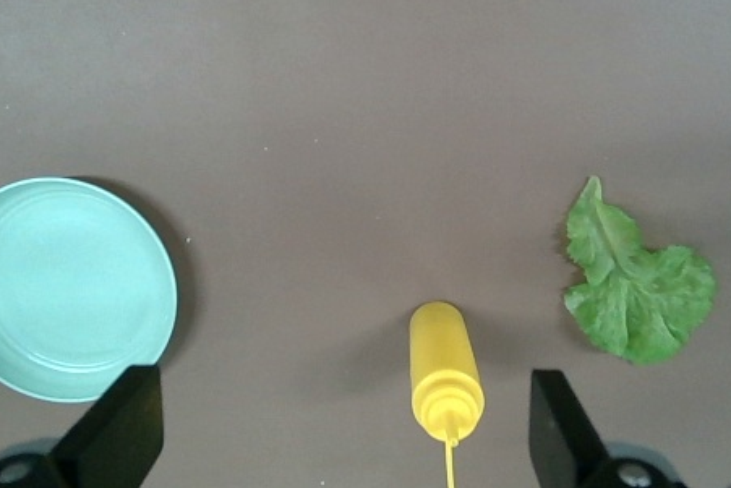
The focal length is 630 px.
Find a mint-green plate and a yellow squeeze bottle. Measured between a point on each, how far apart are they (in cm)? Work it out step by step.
Mint-green plate: pixel (55, 286), depth ≈ 54.3 cm
Yellow squeeze bottle: pixel (444, 373), depth ≈ 41.6 cm
Offset in the image plane ≈ 33.0 cm
Depth offset = 54.3 − 41.6 = 12.7 cm
Distance = √(offset in the image plane² + depth offset²) = √(33.0² + 12.7²) = 35.4 cm
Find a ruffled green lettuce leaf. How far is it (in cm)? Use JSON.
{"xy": [637, 289], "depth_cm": 53.1}
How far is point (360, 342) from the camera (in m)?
0.55
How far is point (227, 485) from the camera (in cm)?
57.5
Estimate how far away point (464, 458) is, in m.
0.57
